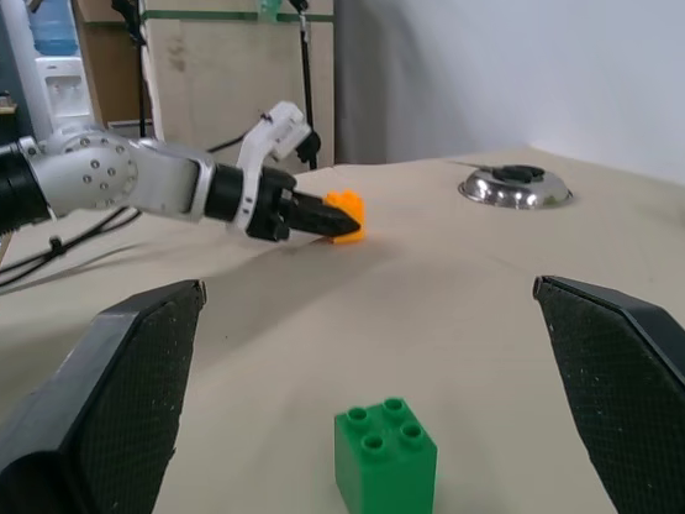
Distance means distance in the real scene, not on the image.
<question>How far do you reckon the point at <591, 386> is from the point at <242, 209>?</question>
<answer>356 mm</answer>
<question>I want to know how far the point at <332, 268> is from the camera.</question>
<answer>443 mm</answer>
<question>The point at <648, 472> — depth?</question>
<answer>68 mm</answer>
<question>Tell me the distance from the camera to the point at <143, 399>.</question>
<answer>73 mm</answer>
